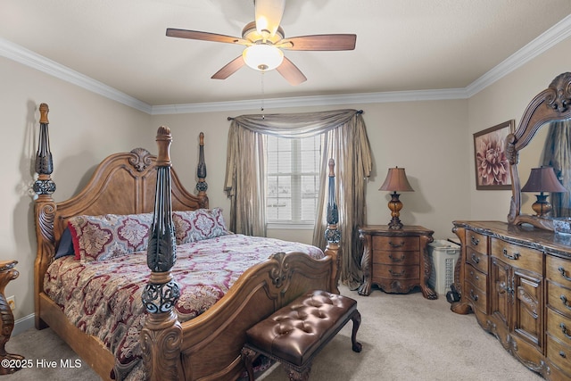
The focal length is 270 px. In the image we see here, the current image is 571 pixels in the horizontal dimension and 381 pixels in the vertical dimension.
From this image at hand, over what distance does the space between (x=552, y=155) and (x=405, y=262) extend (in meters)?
1.69

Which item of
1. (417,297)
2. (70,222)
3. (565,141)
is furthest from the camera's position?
(417,297)

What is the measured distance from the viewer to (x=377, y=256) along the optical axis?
322cm

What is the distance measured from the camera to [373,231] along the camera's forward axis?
3.19m

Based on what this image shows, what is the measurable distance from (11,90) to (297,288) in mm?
3065

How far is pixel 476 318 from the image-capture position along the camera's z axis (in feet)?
8.20

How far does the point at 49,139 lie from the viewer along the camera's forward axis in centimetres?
265

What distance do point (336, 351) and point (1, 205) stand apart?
3.06m

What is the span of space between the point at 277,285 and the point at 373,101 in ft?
9.39

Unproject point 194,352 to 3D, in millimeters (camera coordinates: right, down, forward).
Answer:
(-471, 832, 1370)

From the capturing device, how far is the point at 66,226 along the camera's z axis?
102 inches

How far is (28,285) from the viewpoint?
2.46 m

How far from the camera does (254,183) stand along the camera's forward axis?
3826 millimetres

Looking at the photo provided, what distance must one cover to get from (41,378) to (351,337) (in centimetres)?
226

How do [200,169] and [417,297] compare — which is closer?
[417,297]

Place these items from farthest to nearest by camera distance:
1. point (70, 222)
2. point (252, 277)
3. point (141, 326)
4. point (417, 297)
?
point (417, 297)
point (70, 222)
point (252, 277)
point (141, 326)

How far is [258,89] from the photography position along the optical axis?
3.44m

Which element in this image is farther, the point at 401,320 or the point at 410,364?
the point at 401,320

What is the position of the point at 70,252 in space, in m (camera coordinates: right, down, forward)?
(-1.99, 0.57, 2.47)

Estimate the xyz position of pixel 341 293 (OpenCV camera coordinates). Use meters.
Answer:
(0.68, 1.26, 3.25)

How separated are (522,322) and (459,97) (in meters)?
2.74

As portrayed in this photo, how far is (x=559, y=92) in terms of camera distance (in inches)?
78.9

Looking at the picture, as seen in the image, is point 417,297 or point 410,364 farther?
point 417,297
